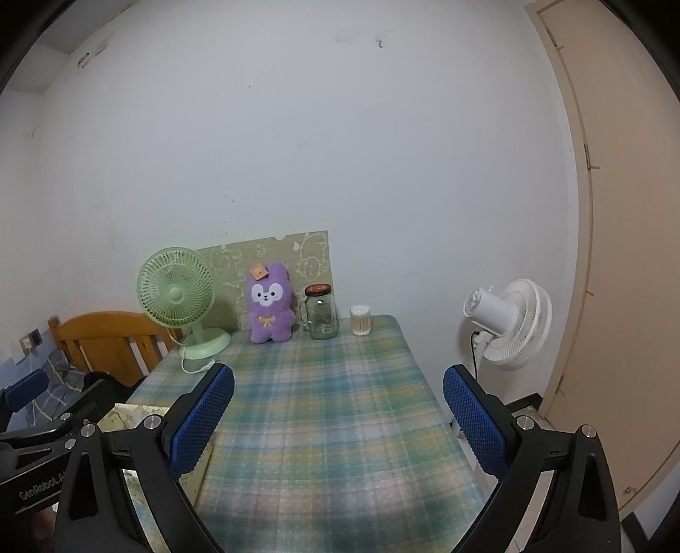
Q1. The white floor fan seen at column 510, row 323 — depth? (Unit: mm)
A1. approx. 634 mm

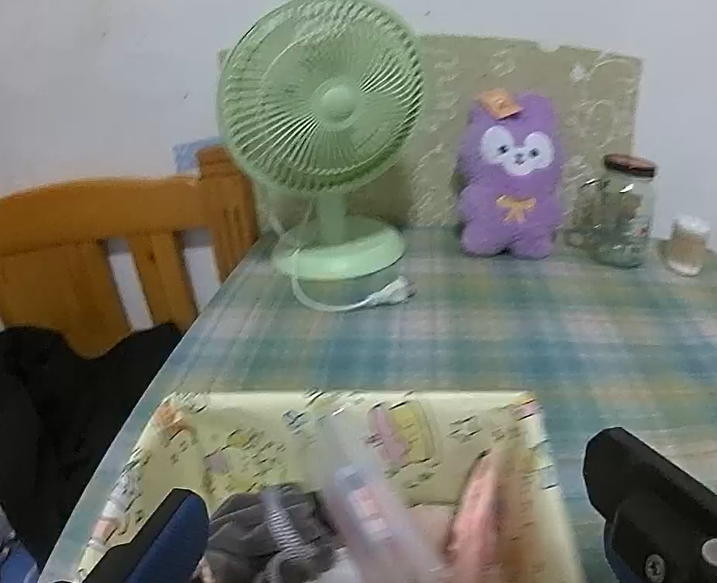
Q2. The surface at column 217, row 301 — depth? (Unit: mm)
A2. approx. 539 mm

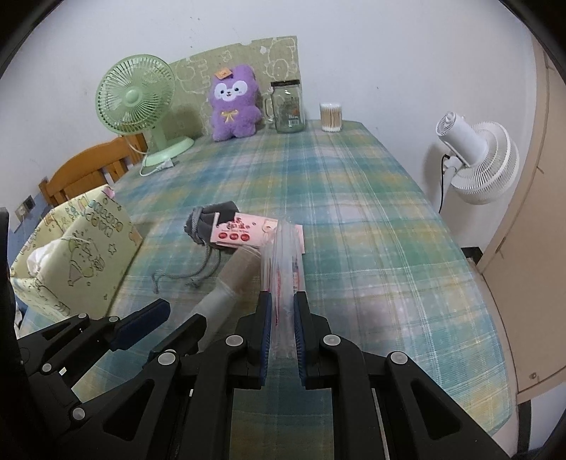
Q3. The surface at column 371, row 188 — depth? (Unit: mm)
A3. approx. 282 mm

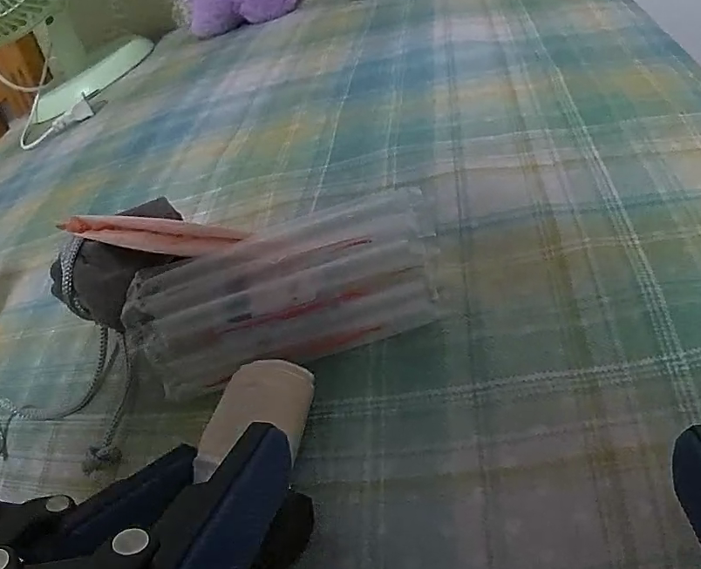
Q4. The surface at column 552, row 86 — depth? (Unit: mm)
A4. approx. 251 mm

